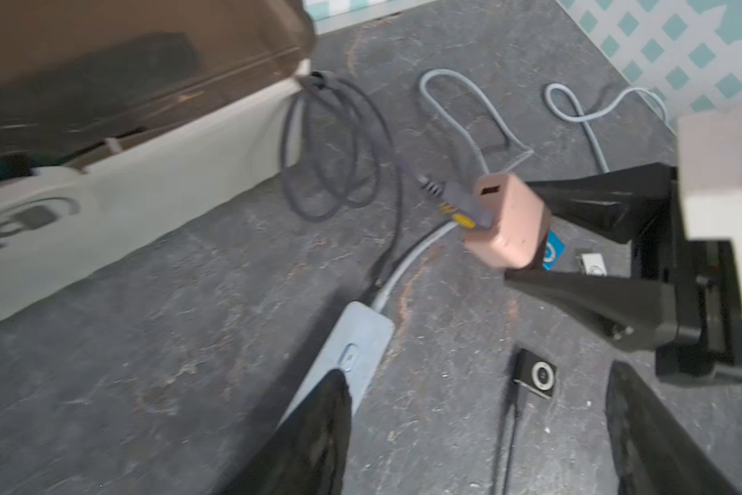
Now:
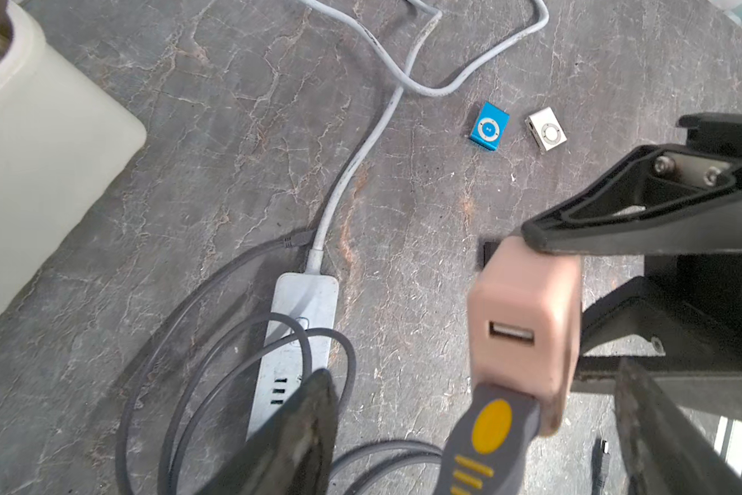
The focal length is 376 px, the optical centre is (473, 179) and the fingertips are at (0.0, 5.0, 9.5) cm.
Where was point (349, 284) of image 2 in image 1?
[396, 338]
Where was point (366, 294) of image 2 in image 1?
[406, 354]
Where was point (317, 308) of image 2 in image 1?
[370, 342]
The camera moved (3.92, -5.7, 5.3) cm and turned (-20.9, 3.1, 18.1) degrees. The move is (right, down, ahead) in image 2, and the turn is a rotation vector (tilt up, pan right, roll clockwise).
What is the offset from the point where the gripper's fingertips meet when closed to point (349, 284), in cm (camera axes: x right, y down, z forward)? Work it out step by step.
Same point in image 1: (396, 338)
Lens distortion: small
Without the rotation = (396, 338) rotated by (20.9, -3.1, -18.1) degrees = (411, 212)
Shift in y = 212 - 284 = -72 px
Pixels from centre = 212 - 179 = 33 px
Depth = (focal length * move down - pixels from centre * move ahead) / shift = (376 * (-5.7) - 33 * 5.3) / (-72) = (-2143.2 - 174.9) / (-72) = -2318.1 / (-72) = 32.2 cm
Right of the camera ≈ -10.7 cm
Down from the camera ≈ 8.4 cm
From the fingertips = (right, down, depth) - fingertips = (-10.7, 8.4, 32.2) - (0.0, 5.0, 9.5) = (-10.7, 3.4, 22.7) cm
Is that point where the fingertips would close? no
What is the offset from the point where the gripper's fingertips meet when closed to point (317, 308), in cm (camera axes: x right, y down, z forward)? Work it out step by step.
Same point in image 1: (370, 342)
Lens distortion: small
Without the rotation = (370, 342) rotated by (20.9, -3.1, -18.1) degrees = (390, 223)
Shift in y = 223 - 308 = -85 px
Pixels from centre = 223 - 179 = 44 px
Depth = (focal length * move down - pixels from centre * move ahead) / shift = (376 * (-5.7) - 44 * 5.3) / (-85) = (-2143.2 - 233.2) / (-85) = -2376.4 / (-85) = 28.0 cm
Right of the camera ≈ -11.6 cm
Down from the camera ≈ 9.0 cm
From the fingertips = (right, down, depth) - fingertips = (-11.6, 9.0, 28.0) - (0.0, 5.0, 9.5) = (-11.6, 4.0, 18.5) cm
Is that point where the fingertips would close? no
